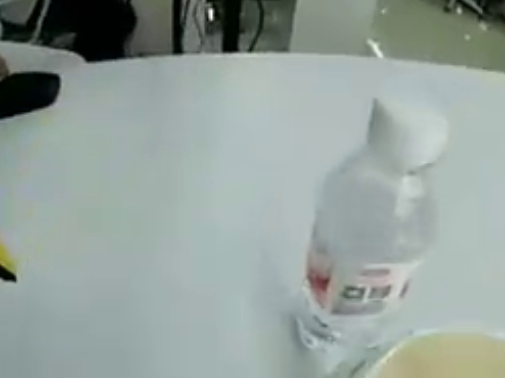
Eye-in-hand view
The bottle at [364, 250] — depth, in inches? 8.7 in
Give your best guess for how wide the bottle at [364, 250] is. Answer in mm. 64 mm
